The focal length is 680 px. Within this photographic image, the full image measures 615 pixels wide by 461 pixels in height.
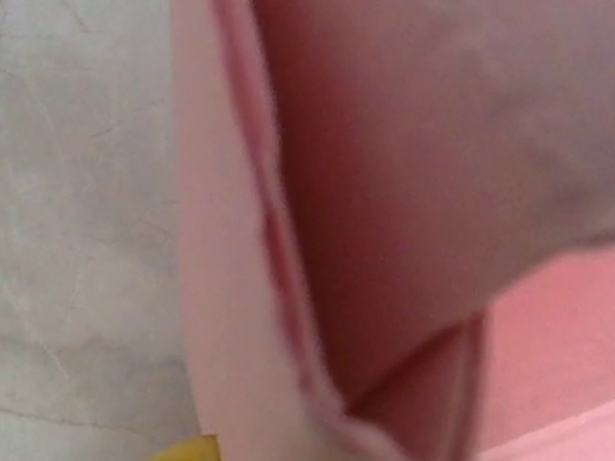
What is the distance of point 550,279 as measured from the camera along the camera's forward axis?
0.144 metres

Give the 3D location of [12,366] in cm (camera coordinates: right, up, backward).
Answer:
(-6.1, -2.8, -13.5)

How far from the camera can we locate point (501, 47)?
0.539 feet

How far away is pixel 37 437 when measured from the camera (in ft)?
0.452

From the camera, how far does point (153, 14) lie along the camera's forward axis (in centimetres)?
15.2

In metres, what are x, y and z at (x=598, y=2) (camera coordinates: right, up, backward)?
(0.073, 0.057, -0.177)

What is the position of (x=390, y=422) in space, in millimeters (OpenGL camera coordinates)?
(15, -35, -129)

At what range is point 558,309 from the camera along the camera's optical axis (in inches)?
5.61

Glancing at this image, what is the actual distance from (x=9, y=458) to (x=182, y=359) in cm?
4.3

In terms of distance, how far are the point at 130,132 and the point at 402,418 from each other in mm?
83

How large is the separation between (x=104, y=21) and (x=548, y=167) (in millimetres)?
103

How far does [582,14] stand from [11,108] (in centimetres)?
13.8

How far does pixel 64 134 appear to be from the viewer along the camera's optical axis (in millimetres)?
141

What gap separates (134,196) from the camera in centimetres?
15.0

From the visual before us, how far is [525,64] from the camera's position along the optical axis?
0.164 m

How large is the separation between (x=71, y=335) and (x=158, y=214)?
0.033 m

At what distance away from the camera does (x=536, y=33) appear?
0.553 feet

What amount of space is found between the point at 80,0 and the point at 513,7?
0.103 meters
